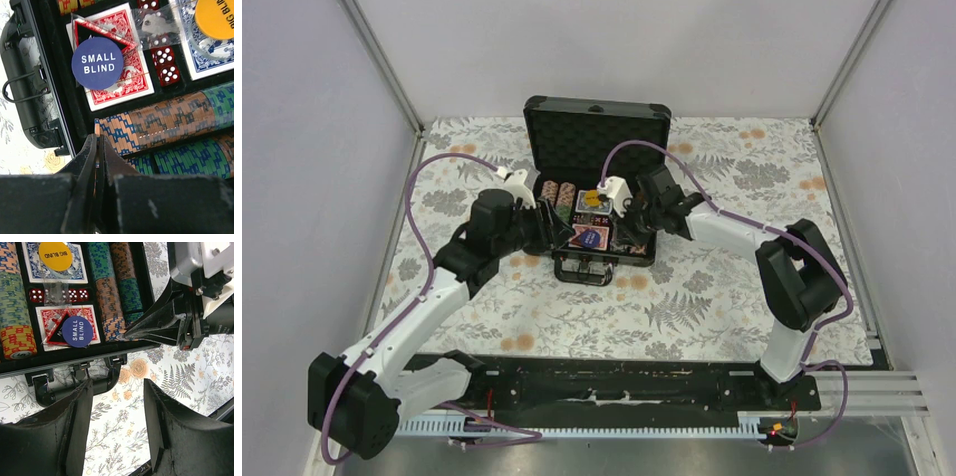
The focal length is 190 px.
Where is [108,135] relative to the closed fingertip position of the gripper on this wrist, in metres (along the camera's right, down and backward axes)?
(0.006, -0.002, -0.022)

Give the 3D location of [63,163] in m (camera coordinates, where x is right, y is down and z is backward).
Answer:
(-0.064, 0.055, -0.221)

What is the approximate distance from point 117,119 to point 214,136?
0.301 feet

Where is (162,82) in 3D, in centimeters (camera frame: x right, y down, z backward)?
(4.4, -3.3, -18.8)

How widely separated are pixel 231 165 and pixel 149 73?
108mm

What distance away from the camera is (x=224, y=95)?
0.552 ft

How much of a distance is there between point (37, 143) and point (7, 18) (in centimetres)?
15.2

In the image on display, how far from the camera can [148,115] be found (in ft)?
0.564

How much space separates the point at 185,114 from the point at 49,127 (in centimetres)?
12.3

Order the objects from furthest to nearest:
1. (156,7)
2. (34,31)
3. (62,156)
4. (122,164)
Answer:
(62,156), (156,7), (34,31), (122,164)

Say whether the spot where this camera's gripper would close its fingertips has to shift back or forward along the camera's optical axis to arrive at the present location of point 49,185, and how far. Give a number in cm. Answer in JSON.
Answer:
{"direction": "back", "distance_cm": 11.6}

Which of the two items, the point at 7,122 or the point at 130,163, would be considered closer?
the point at 130,163

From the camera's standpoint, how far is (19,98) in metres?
0.195

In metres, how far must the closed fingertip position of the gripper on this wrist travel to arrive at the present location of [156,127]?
0.053

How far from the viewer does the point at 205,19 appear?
170mm

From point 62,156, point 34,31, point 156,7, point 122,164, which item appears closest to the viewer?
point 122,164

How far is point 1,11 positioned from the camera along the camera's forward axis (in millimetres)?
213

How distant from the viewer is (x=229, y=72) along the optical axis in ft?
0.604

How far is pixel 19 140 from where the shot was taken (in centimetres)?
22.1

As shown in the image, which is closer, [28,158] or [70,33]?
[70,33]

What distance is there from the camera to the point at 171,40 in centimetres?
18.0

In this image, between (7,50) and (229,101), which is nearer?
(229,101)

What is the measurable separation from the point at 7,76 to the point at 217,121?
0.211 metres

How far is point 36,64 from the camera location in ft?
0.704

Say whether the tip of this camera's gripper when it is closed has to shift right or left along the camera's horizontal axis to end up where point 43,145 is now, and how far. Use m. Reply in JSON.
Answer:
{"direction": "left", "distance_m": 0.061}

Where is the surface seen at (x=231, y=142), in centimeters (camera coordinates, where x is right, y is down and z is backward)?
(9.9, 2.2, -17.3)
